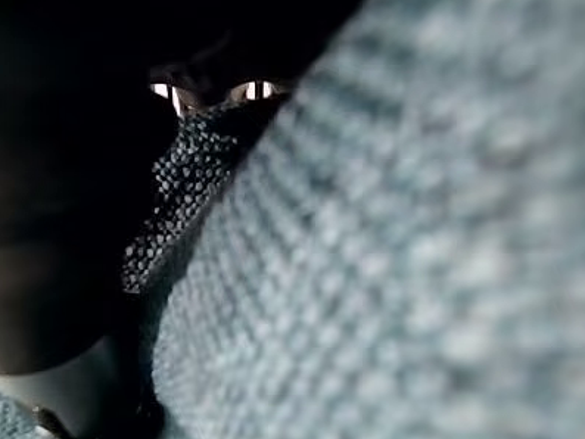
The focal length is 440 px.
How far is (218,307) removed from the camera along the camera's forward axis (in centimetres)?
6.6

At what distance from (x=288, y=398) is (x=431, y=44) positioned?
44 millimetres

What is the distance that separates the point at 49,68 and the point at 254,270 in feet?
0.113

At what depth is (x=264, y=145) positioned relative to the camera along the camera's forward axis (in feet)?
0.222

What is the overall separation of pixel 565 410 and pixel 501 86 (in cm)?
3.0

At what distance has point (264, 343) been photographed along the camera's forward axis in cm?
5.9

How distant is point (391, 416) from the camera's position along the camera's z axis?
4.8 cm

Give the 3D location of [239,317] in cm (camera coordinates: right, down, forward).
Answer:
(-0.8, 1.4, 6.3)

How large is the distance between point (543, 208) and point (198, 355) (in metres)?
0.050

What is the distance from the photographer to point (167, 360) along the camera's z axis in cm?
7.3

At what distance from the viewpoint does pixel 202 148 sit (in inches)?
3.78

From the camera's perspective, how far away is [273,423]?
56 millimetres

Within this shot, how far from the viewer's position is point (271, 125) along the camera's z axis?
0.068m

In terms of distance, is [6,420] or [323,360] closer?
[323,360]

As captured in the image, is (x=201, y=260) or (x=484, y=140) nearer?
(x=484, y=140)

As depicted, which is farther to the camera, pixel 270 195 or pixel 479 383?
pixel 270 195

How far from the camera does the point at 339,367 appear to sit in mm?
52

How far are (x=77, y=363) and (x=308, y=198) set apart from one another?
50 millimetres

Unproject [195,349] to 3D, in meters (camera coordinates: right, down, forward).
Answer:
(-0.015, 0.021, 0.069)

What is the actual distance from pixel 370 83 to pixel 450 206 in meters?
0.018

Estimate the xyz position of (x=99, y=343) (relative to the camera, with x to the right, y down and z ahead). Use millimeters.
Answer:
(-33, 22, 74)
